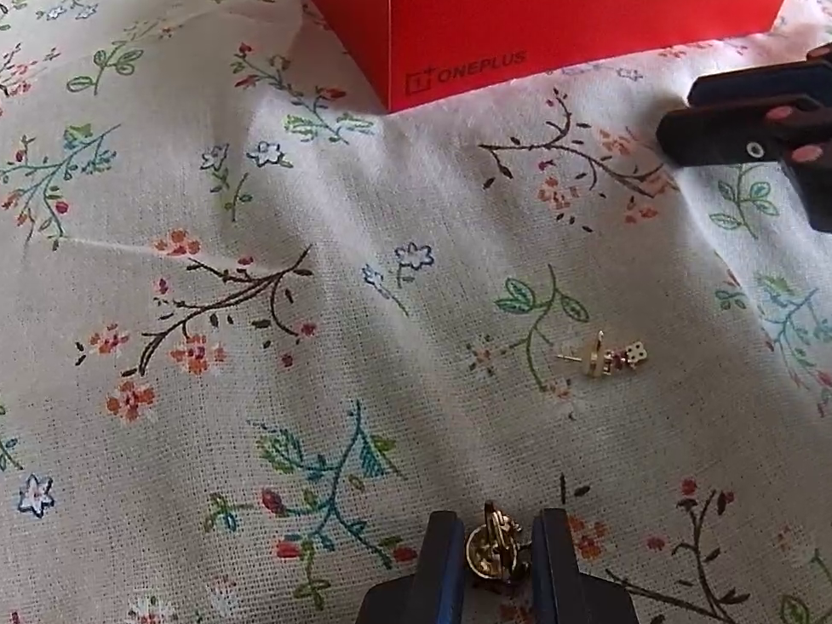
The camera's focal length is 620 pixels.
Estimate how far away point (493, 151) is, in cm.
16.7
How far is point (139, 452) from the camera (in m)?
0.112
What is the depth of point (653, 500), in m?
0.128
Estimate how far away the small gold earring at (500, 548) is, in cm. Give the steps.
Actual span ≈ 1.3 cm
Endpoints: (484, 581), (515, 520)
Span in the image = √((515 − 484)² + (581 − 520)²) = 68 px
Depth = focal length × actual span / span in the image = 620 × 1.3 / 68 = 11.9 cm
